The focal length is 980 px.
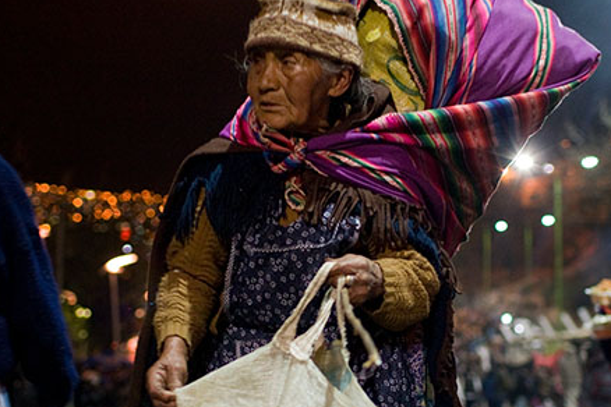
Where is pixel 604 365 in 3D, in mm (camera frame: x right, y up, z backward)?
(2819, -1530, -9161)

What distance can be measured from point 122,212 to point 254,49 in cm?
1946

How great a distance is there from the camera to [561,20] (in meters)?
3.59

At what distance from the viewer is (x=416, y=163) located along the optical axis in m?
3.00

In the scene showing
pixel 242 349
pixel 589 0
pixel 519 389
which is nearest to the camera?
pixel 242 349

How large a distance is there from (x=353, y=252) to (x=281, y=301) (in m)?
0.27

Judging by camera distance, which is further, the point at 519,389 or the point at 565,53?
the point at 519,389

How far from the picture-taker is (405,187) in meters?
2.96

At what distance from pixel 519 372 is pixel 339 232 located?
19814mm

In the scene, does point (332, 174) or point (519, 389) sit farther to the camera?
point (519, 389)

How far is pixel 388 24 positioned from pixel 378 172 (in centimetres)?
67

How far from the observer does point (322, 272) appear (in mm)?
2574

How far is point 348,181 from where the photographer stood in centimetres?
289

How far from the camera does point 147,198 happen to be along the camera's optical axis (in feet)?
67.2

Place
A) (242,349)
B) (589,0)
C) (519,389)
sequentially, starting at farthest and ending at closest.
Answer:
(519,389) > (589,0) > (242,349)

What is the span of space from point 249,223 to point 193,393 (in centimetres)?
62

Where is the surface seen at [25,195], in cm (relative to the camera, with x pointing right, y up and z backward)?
(-76, 2, -270)

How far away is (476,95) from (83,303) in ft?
82.6

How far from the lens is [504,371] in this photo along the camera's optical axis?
860 inches

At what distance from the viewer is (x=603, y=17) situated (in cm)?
1779

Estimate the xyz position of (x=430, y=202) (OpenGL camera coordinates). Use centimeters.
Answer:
(39, 0, -307)

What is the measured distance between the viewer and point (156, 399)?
9.00 feet

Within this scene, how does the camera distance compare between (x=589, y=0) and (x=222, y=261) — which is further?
(x=589, y=0)
